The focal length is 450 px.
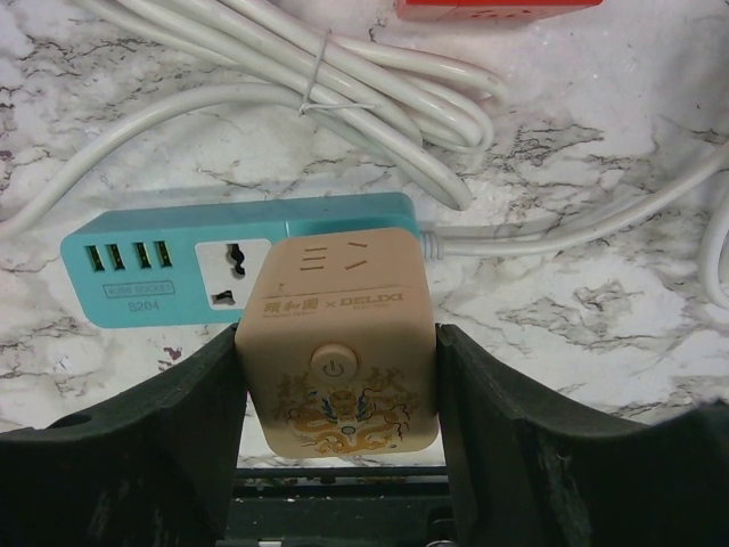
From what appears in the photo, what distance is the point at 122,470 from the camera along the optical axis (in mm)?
68

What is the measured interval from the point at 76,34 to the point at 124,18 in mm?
41

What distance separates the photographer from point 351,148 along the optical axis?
0.674 ft

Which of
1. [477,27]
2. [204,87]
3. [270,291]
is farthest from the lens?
[477,27]

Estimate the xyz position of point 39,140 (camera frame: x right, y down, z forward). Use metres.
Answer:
(-0.153, -0.063, 0.205)

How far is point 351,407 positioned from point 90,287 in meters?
0.147

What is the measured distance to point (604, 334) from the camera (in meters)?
0.247

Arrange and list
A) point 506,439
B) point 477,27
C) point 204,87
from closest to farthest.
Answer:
1. point 506,439
2. point 204,87
3. point 477,27

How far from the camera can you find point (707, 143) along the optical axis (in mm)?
201

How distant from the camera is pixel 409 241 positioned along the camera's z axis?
15.4 centimetres

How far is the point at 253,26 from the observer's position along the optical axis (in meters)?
0.151

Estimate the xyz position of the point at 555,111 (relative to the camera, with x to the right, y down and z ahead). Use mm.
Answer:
(83, -73, 197)

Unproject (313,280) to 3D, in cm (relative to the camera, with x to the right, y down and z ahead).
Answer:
(-1.6, 0.1, 13.5)

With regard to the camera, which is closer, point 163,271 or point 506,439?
point 506,439

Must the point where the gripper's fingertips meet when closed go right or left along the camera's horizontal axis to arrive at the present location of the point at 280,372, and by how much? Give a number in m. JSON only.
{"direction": "left", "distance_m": 0.018}

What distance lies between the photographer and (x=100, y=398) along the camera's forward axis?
271 mm

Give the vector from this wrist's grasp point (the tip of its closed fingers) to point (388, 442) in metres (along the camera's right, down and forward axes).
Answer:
(0.012, 0.031, -0.013)

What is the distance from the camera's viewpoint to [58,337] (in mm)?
252

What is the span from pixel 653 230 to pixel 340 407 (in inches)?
7.33

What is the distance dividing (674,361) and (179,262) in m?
0.272

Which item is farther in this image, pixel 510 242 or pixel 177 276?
pixel 510 242

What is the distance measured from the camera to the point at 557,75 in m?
0.190

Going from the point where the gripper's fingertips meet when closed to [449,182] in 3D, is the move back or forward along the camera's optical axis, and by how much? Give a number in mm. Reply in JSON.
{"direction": "forward", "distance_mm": 19}

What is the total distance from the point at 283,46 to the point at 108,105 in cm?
9.7

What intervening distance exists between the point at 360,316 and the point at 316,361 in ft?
0.057

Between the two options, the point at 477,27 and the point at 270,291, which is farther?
the point at 477,27

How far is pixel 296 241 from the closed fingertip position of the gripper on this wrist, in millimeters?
40
